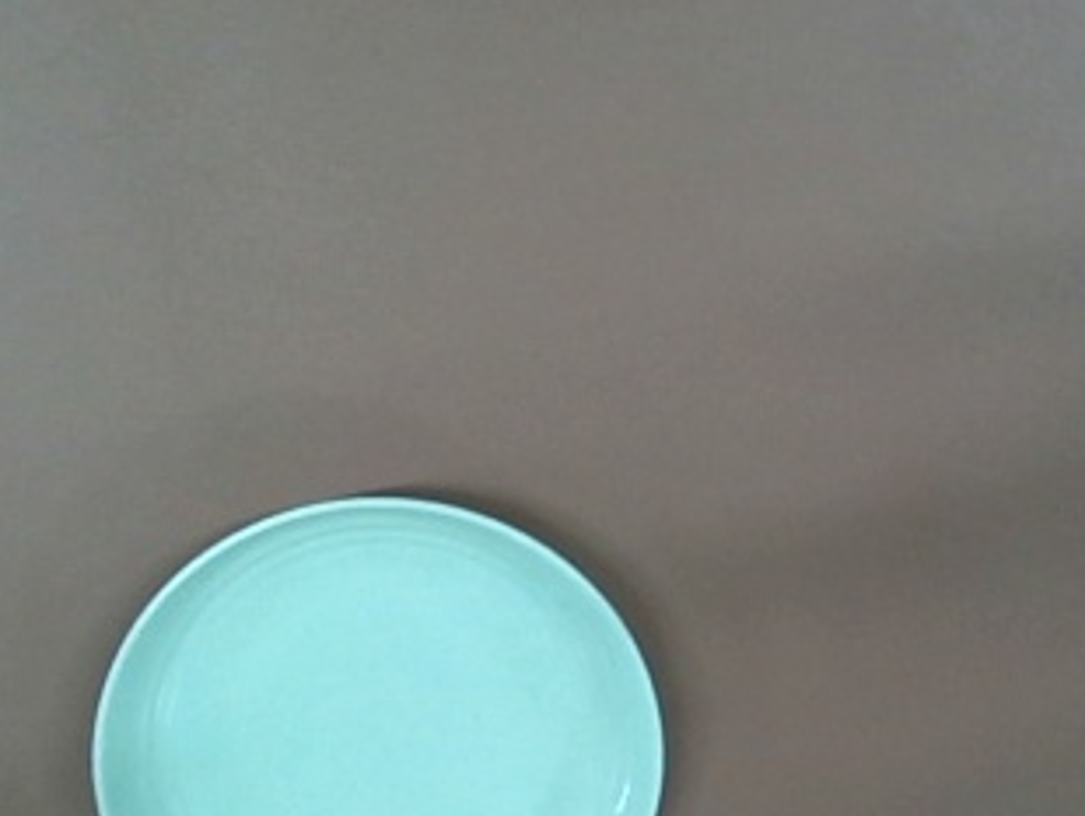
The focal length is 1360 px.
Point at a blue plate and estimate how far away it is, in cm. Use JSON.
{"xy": [376, 740], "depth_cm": 49.6}
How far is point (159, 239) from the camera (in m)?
0.444
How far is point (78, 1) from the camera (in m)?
0.423
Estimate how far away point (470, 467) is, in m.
0.476
